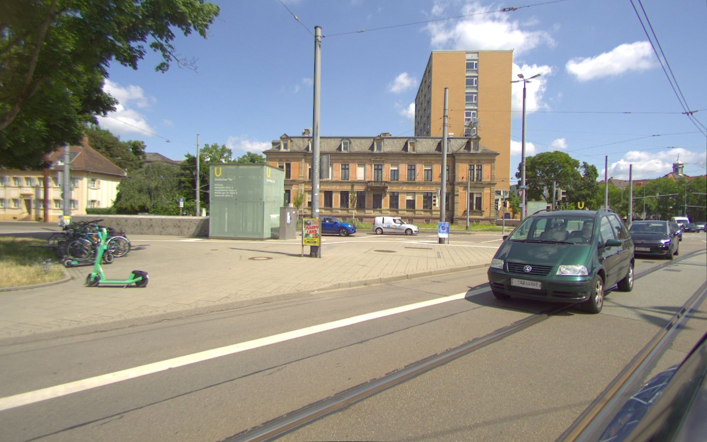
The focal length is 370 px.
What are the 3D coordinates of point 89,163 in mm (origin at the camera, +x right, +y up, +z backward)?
(-40610, 8088, -57324)

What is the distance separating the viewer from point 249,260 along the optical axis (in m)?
11.3

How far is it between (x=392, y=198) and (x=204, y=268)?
49.0 metres

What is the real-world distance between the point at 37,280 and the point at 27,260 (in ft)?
11.9

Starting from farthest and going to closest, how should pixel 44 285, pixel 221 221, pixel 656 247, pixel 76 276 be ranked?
pixel 221 221 → pixel 656 247 → pixel 76 276 → pixel 44 285

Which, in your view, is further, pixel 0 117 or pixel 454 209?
pixel 454 209

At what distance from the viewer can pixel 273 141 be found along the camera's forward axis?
200ft

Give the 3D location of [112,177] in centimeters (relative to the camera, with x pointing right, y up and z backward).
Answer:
(-3913, 628, -6057)

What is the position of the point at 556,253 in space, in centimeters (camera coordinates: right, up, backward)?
(351, -61, -617)

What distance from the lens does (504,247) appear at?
6974mm

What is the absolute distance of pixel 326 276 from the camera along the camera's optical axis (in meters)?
8.74

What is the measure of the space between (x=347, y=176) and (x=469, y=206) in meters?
20.9

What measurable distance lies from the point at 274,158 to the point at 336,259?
48.4 m

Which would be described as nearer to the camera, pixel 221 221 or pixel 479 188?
pixel 221 221

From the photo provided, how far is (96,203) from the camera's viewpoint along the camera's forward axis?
57153 mm

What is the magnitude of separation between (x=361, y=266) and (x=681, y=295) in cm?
704

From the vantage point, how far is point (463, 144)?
5744 cm

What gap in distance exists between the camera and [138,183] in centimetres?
5383

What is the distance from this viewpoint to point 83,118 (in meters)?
18.4

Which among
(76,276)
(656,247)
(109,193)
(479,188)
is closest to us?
(76,276)

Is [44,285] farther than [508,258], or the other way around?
[44,285]

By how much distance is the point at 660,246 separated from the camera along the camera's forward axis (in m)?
15.1

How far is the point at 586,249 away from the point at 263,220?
54.1 feet
